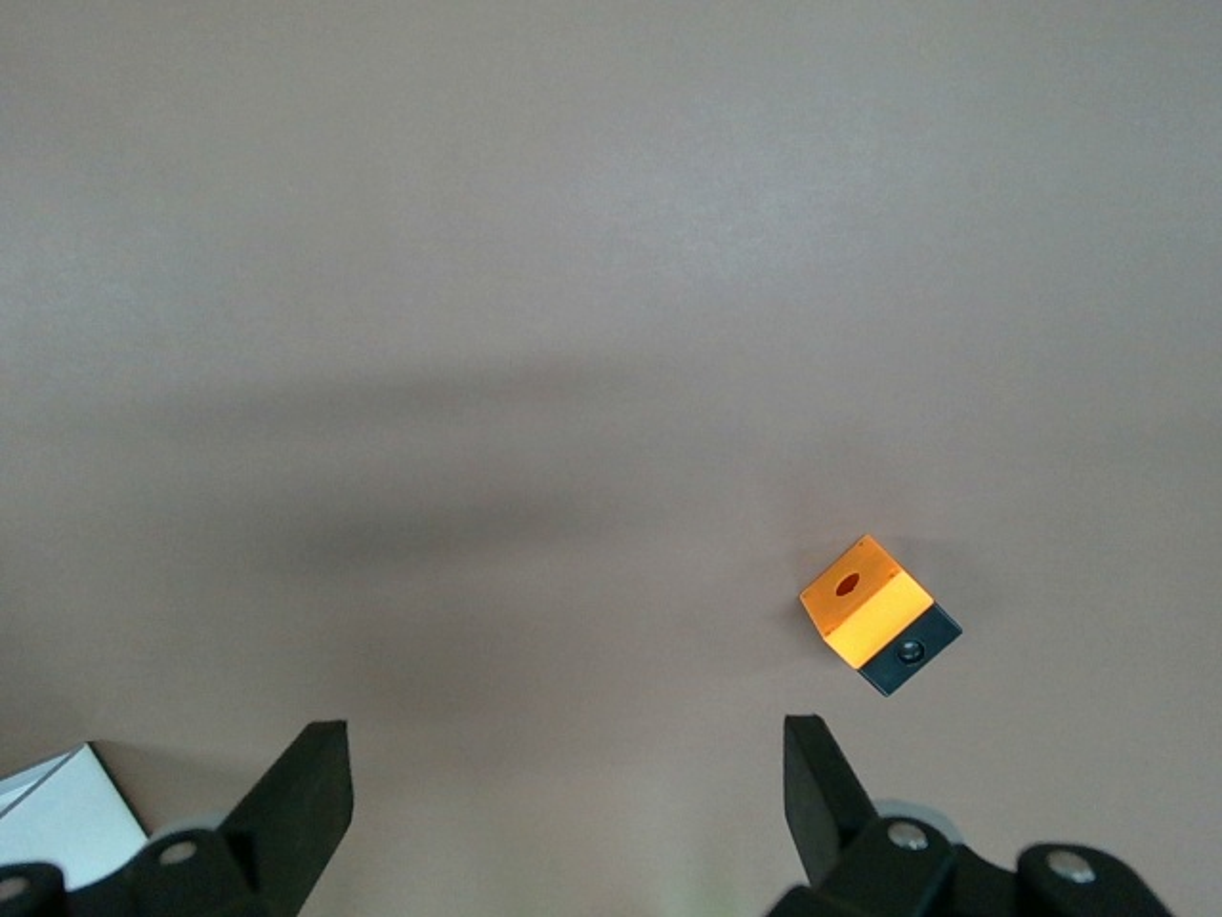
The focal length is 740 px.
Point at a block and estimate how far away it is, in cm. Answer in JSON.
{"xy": [875, 616], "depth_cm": 49.5}
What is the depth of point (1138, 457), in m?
0.543
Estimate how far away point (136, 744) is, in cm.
60.7
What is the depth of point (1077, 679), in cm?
58.8
